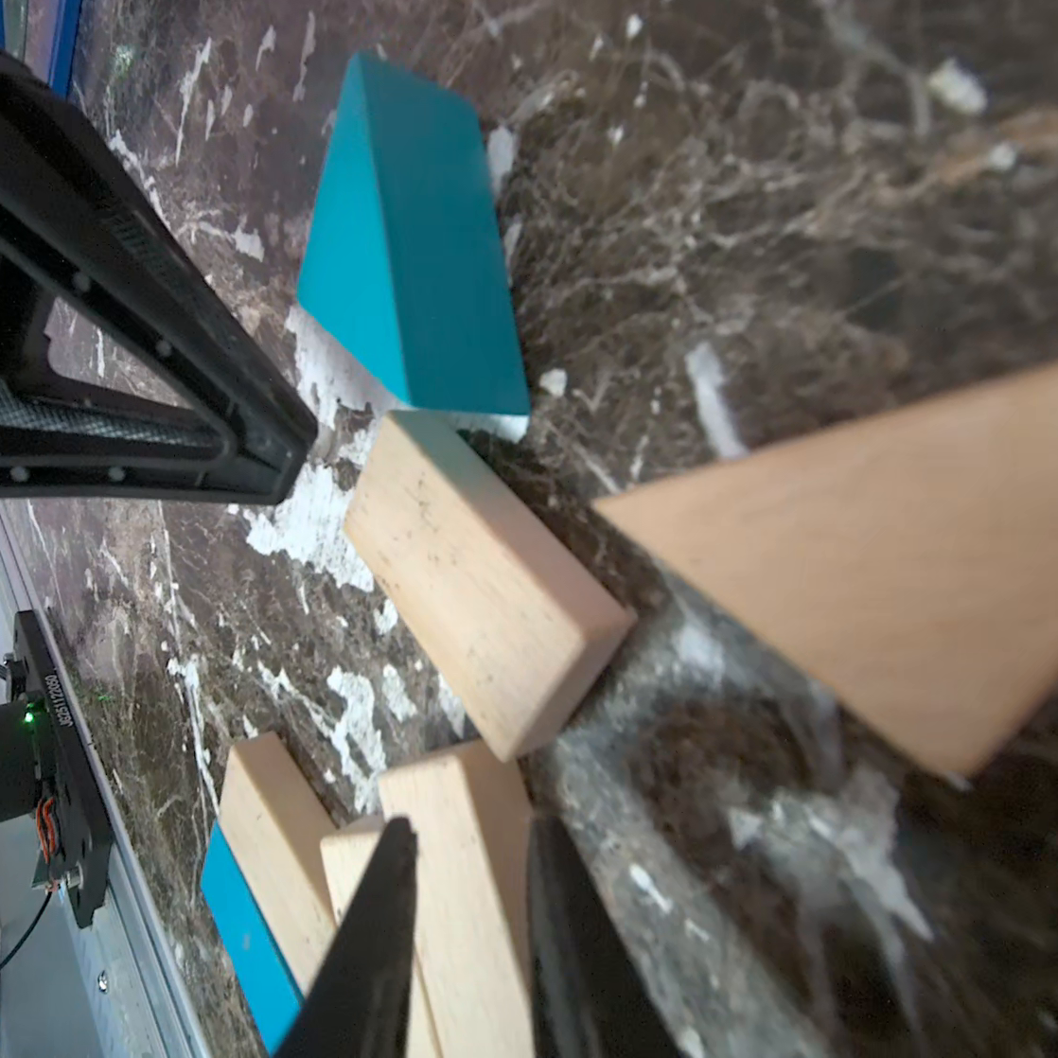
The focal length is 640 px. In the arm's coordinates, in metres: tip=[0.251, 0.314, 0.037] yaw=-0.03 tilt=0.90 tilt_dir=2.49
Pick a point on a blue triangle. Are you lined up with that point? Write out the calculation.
Blue triangle: pixel (409, 246)
Spot straight below the gripper: (578, 799)
Offset right in the image ≈ -0.012 m
Offset up in the image ≈ 0.088 m
Image right, in the arm's axes = (cos(yaw), sin(yaw)) = (cos(-0.03), sin(-0.03)) = (1.000, -0.030)
Image up, in the arm's axes = (-sin(yaw), cos(yaw)) = (0.030, 1.000)
Move = offset right × image right + offset up × image up = -0.012 × (1.000, -0.030) + 0.088 × (0.030, 1.000) = (-0.009, 0.088) m
New position = tip + move = (0.251, 0.314) + (-0.009, 0.088) = (0.242, 0.402) m
Length of the move = √((-0.009)² + 0.088²) = 0.088 m
Lined up (within 0.02 m)? 0.088 ≥ 0.02, so no
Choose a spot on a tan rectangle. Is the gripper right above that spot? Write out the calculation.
Tan rectangle: pixel (480, 591)
Spot straight below the gripper: (578, 799)
Offset right in the image ≈ -0.008 m
Offset up in the image ≈ 0.035 m
Image right, in the arm's axes = (cos(yaw), sin(yaw)) = (cos(-0.03), sin(-0.03)) = (1.000, -0.030)
Image up, in the arm's axes = (-sin(yaw), cos(yaw)) = (0.030, 1.000)
Move = offset right × image right + offset up × image up = -0.008 × (1.000, -0.030) + 0.035 × (0.030, 1.000) = (-0.007, 0.035) m
New position = tip + move = (0.251, 0.314) + (-0.007, 0.035) = (0.244, 0.349) m
Length of the move = √((-0.007)² + 0.035²) = 0.036 m
Lined up (within 0.02 m)? 0.036 ≥ 0.02, so no
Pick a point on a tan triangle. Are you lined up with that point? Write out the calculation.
Tan triangle: pixel (943, 530)
Spot straight below the gripper: (578, 799)
Offset right in the image ≈ 0.059 m
Offset up in the image ≈ 0.048 m
Image right, in the arm's axes = (cos(yaw), sin(yaw)) = (cos(-0.03), sin(-0.03)) = (1.000, -0.030)
Image up, in the arm's axes = (-sin(yaw), cos(yaw)) = (0.030, 1.000)
Move = offset right × image right + offset up × image up = 0.059 × (1.000, -0.030) + 0.048 × (0.030, 1.000) = (0.060, 0.046) m
New position = tip + move = (0.251, 0.314) + (0.060, 0.046) = (0.311, 0.360) m
Length of the move = √(0.060² + 0.046²) = 0.076 m
Lined up (within 0.02 m)? 0.076 ≥ 0.02, so no
